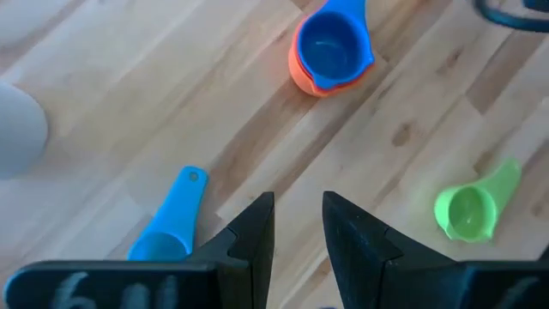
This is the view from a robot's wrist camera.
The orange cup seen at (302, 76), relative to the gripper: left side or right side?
right
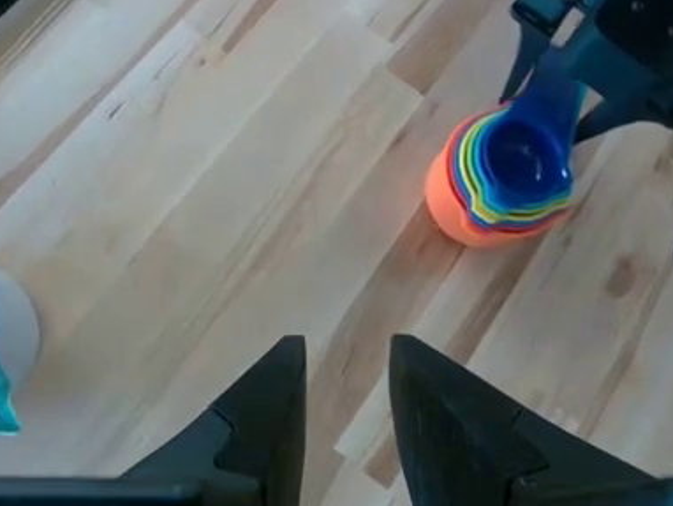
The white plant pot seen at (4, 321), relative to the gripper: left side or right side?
left
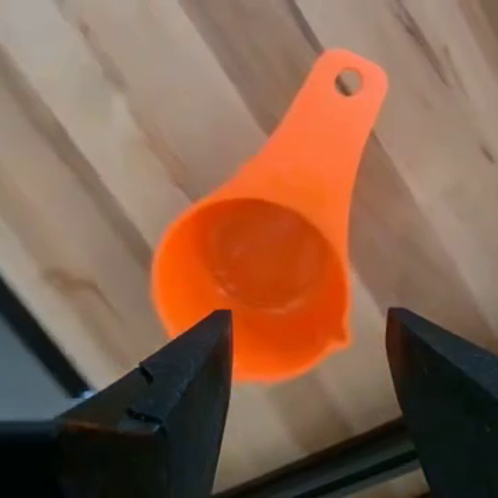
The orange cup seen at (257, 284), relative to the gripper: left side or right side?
left
